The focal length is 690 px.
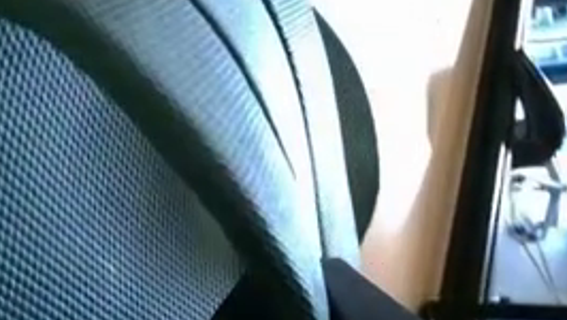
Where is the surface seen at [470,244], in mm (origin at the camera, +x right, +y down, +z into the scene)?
(98, 45, 374)

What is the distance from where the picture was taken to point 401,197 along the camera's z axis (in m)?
0.320

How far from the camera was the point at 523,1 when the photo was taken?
492mm

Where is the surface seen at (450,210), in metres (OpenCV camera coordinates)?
(0.090, 0.027, 0.381)

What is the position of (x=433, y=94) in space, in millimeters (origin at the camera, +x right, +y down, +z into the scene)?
(78, -34, 368)

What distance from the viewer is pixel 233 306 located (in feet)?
0.282

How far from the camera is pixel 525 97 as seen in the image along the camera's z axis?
17.51 inches

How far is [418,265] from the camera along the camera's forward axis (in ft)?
1.096

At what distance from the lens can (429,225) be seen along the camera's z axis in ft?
1.156

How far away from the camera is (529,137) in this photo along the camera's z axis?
0.456 metres

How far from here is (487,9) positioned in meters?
0.475

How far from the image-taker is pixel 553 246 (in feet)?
13.118
